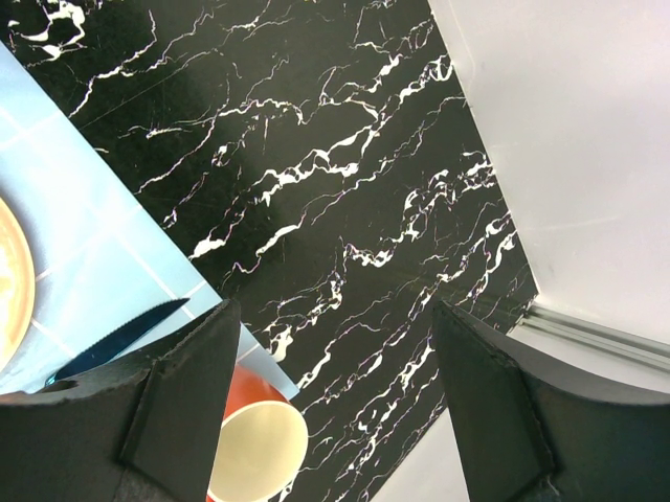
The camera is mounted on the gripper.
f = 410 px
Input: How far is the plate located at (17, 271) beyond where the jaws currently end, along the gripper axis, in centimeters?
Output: 9.1 centimeters
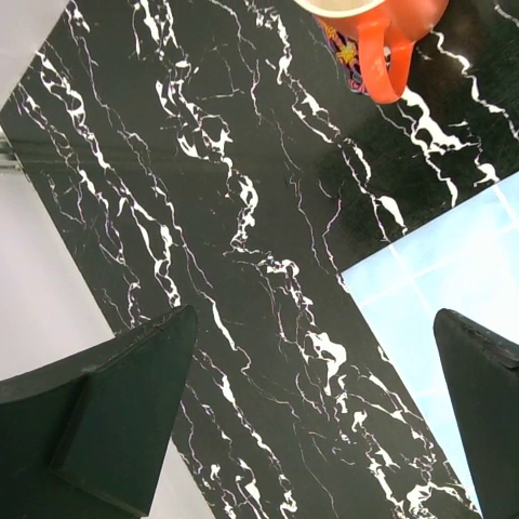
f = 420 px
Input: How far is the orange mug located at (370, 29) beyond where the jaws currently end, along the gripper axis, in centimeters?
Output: 14.0 centimeters
